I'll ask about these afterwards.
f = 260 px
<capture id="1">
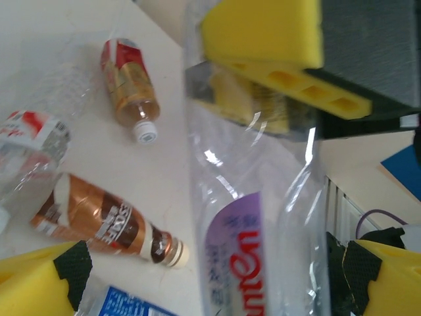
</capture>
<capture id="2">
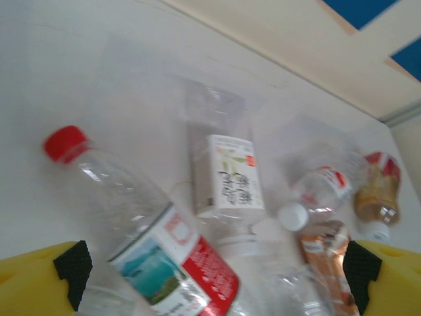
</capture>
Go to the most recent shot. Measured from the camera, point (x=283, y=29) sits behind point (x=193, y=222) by 8.5 in.
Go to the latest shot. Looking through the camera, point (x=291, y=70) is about 23.1 in away.
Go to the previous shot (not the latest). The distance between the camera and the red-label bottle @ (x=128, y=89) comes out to 14.5 in.
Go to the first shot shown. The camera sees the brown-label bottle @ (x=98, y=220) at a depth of 9.5 in.
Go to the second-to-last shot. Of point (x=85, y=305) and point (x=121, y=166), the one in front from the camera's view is point (x=85, y=305).
